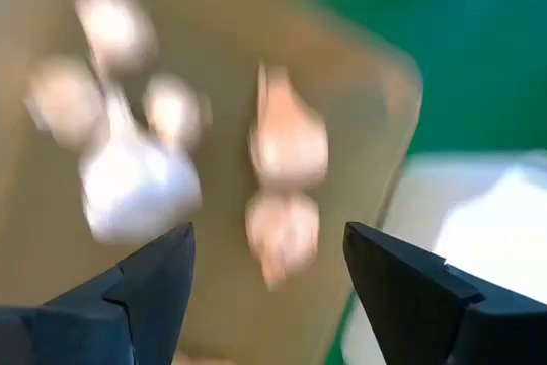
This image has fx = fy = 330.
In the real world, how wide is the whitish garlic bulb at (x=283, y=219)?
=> 1.6 inches
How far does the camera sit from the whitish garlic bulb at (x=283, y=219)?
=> 7.3 inches
